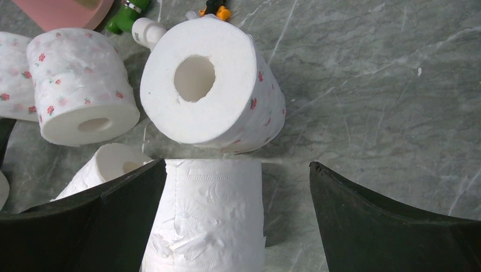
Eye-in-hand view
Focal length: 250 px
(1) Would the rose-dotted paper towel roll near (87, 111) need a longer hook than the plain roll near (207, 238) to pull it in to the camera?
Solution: Yes
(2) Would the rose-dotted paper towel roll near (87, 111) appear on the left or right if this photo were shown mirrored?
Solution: Right
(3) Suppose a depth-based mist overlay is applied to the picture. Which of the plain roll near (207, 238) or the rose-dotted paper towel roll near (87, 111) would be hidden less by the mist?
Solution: The plain roll
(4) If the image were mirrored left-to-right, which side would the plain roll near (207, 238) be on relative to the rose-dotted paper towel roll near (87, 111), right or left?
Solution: Left
